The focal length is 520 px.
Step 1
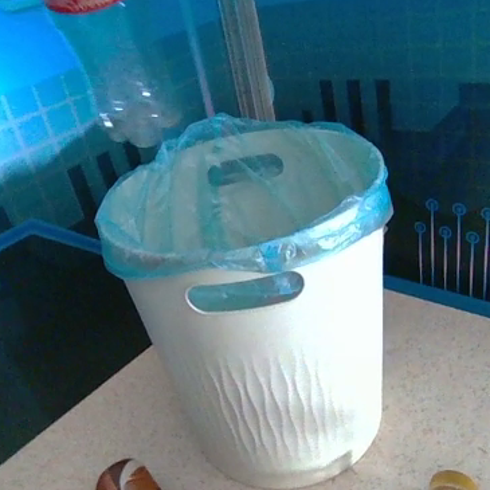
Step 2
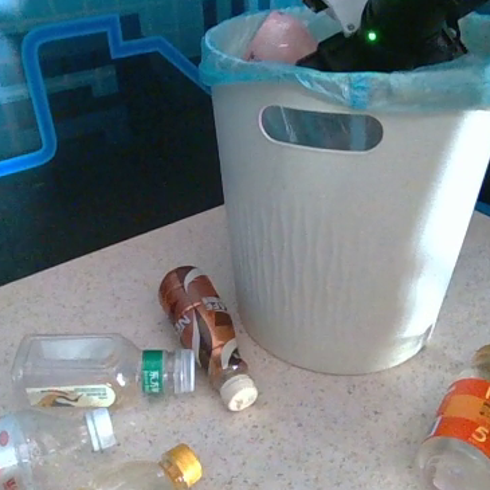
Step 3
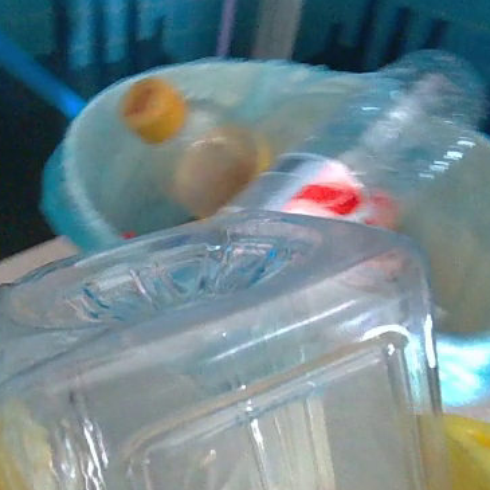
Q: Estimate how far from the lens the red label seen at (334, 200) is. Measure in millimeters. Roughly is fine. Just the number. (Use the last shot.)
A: 250
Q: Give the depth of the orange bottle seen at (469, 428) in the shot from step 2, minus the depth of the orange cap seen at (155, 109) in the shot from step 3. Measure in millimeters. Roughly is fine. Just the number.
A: 126
